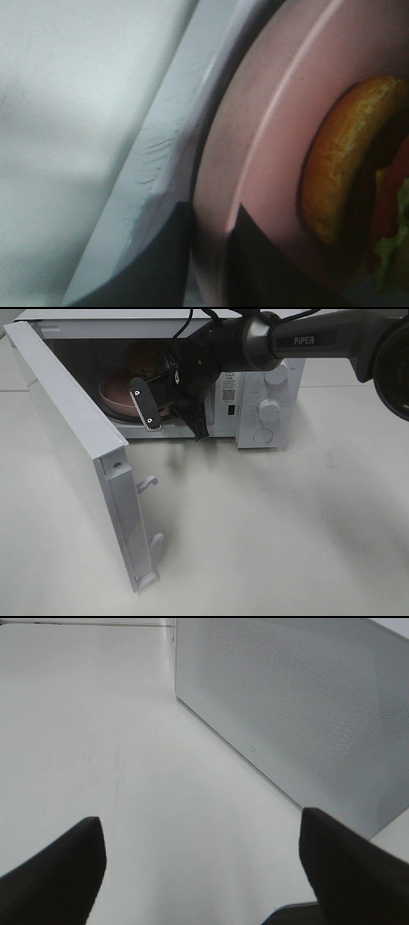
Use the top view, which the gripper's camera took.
Range to the spot at (23, 297)? Tell me briefly.
The spot at (23, 297) sits about 163 millimeters away.
Roughly how far is the burger at (345, 154) from the spot at (23, 297) in the actual scene? Tell me briefly.
Estimated: 182 millimeters.
What's the camera's distance to the burger at (345, 154)? Tell me briefly.
The burger at (345, 154) sits about 170 millimeters away.
Which is closer: the spot at (376, 234), the spot at (200, 201)? Tell me briefly.
It's the spot at (200, 201).
From where the camera sits, does the spot at (269, 172) lie nearer than the spot at (240, 39)? Write 1 for yes and 0 for no.
0
Which has the larger distance to the camera, the spot at (57, 72) or the spot at (109, 134)? Tell me briefly.
the spot at (109, 134)
